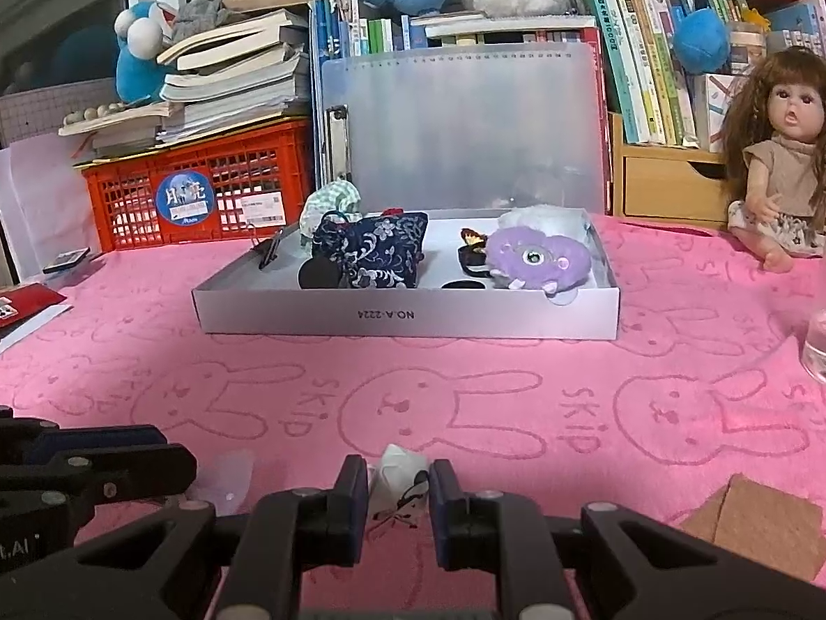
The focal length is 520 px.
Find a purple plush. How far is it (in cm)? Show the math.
Location: (536, 260)
Opposite edges: (486, 253), (591, 268)
Apparent size = √((591 − 486)² + (268 − 253)²) = 106 px
True size ≈ 8.0 cm
Distance = focal length × true size / apparent size = 520 × 8.0 / 106 = 39.2 cm
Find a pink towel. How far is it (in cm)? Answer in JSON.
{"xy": [702, 392], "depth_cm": 24.8}
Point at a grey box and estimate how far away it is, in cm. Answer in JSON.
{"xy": [246, 298], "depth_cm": 35.9}
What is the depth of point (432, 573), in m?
0.175
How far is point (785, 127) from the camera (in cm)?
38.8
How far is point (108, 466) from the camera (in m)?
0.145
